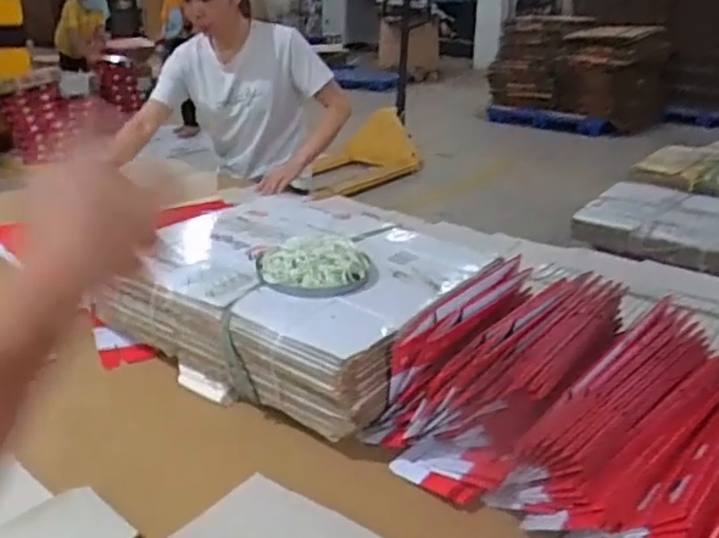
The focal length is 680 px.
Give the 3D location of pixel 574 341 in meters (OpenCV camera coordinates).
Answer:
(0.275, 0.093, 0.867)

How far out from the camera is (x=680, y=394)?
2.722 ft

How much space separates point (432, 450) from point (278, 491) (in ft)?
0.639

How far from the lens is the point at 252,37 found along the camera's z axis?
1.924 metres

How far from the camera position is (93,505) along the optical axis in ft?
2.485

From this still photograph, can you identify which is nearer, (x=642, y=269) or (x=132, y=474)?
(x=132, y=474)

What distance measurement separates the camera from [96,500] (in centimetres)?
76.5

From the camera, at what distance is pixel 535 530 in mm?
735

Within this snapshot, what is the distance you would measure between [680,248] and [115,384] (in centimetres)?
168.6

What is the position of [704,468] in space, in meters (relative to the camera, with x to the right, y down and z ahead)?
(0.365, 0.211, 0.716)

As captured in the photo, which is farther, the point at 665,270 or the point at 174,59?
the point at 174,59

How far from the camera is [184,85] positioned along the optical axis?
197.9 cm

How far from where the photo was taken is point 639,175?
244.0 cm

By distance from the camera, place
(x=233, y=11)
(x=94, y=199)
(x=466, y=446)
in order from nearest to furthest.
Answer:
1. (x=94, y=199)
2. (x=466, y=446)
3. (x=233, y=11)

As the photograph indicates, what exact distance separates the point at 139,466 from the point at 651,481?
0.613m

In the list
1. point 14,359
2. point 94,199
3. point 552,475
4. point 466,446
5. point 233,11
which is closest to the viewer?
point 14,359

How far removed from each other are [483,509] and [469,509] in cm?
1.6

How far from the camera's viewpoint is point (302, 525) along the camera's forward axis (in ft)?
2.415

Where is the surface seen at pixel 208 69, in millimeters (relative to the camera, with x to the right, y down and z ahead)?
(-433, -574, 1950)

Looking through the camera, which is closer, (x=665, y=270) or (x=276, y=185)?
(x=665, y=270)

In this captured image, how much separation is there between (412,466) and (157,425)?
1.167 feet

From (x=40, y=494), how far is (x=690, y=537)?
683 millimetres

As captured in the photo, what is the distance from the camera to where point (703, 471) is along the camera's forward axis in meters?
0.711
